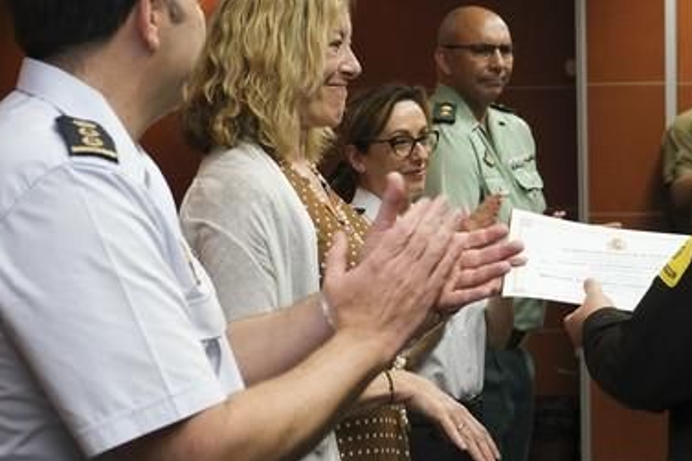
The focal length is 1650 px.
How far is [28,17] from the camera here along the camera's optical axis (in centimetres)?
166

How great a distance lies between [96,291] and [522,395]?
2.95 m

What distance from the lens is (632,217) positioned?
6941mm

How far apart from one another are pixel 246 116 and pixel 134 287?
125 cm

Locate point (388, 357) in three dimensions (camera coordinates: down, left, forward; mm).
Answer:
(127, -42, 1645)

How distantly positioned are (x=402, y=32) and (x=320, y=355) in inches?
239

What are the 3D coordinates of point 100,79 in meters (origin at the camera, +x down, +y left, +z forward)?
(-0.15, 0.25, 1.68)

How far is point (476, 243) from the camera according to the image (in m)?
1.86

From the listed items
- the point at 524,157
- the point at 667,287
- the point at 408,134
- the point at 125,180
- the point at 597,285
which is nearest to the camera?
the point at 125,180

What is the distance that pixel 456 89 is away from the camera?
5014 millimetres

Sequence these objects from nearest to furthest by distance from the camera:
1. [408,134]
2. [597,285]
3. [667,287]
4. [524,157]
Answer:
[667,287] → [597,285] → [408,134] → [524,157]

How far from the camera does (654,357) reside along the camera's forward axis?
2268mm

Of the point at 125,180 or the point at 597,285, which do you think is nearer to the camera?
the point at 125,180

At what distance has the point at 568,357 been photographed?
24.2ft

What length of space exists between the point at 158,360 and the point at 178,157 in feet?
21.2

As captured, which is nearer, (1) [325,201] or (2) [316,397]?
(2) [316,397]

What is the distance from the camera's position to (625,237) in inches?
111

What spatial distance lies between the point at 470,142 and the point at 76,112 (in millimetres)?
3057

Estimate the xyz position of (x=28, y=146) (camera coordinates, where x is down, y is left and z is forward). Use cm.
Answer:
(-8, 30, 155)

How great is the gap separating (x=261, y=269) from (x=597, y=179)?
4556 millimetres

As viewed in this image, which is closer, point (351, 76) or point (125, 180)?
point (125, 180)

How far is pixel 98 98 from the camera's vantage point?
166 centimetres

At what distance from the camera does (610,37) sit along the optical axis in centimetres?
689
